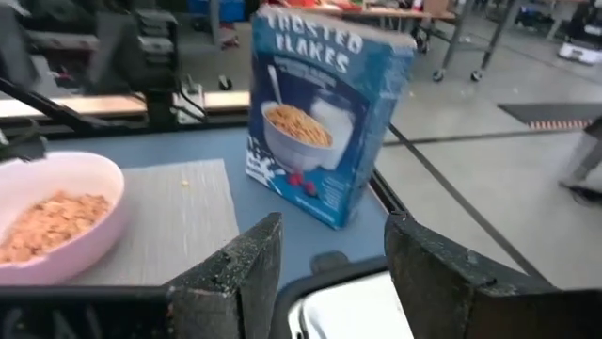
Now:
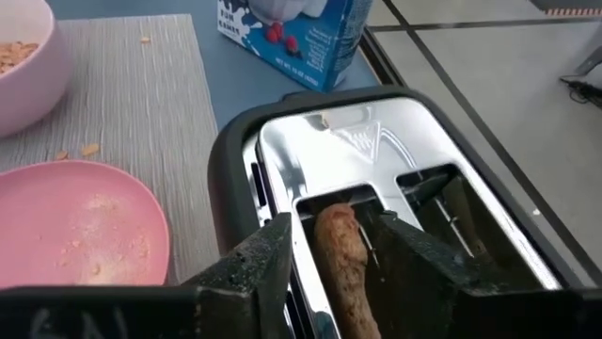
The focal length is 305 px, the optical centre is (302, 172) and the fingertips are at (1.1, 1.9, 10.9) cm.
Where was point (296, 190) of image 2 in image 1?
out of view
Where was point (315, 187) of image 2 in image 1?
out of view
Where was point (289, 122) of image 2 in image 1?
[321, 296]
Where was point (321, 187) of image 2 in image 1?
out of view
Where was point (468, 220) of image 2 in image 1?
out of view
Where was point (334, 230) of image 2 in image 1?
out of view
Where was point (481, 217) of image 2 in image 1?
out of view
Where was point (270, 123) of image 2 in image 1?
[308, 299]
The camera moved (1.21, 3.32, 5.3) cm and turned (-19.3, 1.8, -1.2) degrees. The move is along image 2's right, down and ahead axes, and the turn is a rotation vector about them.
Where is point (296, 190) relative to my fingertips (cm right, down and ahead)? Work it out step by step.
Same point in image 1: out of view, so can't triangulate
Depth by eye ≈ 12.4 cm
Right of the camera = (x - centre x) * depth / focal length = (296 - 302) * 12.4 / 305 = -0.2 cm
Down from the camera = (y - centre y) * depth / focal length = (190 - 172) * 12.4 / 305 = 0.7 cm
From the fingertips = (right, down, depth) - fingertips = (-0.2, 0.7, 12.4) - (1.1, 1.9, 10.9) = (-1.3, -1.2, 1.5) cm
Is that point where the fingertips would close? no
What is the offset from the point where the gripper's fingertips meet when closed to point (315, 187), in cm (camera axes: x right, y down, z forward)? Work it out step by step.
Same point in image 1: out of view, so can't triangulate
Depth by eye ≈ 12.7 cm
Right of the camera = (x - centre x) * depth / focal length = (315 - 302) * 12.7 / 305 = 0.5 cm
Down from the camera = (y - centre y) * depth / focal length = (187 - 172) * 12.7 / 305 = 0.6 cm
From the fingertips = (right, down, depth) - fingertips = (0.5, 0.6, 12.7) - (1.1, 1.9, 10.9) = (-0.6, -1.3, 1.8) cm
Is that point where the fingertips would close? no
